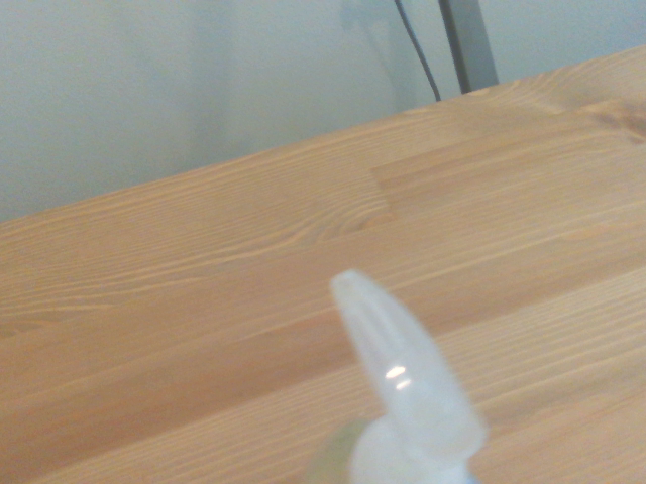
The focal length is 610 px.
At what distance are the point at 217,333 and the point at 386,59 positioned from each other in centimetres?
53.9

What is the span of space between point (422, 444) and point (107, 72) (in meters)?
0.538

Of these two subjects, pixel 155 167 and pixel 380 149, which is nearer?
pixel 380 149

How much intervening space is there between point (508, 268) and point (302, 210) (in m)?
0.125

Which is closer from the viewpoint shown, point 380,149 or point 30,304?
point 30,304

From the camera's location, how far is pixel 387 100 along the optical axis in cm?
81.5

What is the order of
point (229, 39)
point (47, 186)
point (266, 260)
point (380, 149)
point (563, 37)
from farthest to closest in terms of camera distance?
point (563, 37) → point (47, 186) → point (229, 39) → point (380, 149) → point (266, 260)

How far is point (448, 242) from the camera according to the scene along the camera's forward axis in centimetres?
35.5

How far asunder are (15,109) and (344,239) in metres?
0.470

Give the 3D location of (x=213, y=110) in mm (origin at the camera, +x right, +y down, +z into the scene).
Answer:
(-128, -167, 735)

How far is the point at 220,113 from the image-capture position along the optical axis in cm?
74.2

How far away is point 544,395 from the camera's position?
0.987ft

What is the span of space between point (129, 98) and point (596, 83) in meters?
0.482

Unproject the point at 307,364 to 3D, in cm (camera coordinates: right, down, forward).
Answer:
(-0.6, 6.0, 31.6)

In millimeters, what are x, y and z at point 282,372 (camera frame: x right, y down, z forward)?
(-19, 64, 314)

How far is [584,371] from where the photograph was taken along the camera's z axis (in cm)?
30.7

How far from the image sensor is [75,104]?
26.45 inches

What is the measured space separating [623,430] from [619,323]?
5.8cm

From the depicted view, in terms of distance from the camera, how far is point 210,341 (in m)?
0.326

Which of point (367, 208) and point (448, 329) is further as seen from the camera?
point (367, 208)

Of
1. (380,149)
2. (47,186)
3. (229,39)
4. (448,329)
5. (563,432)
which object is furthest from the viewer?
(47,186)

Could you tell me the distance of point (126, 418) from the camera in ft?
0.994

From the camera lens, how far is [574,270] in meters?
0.341
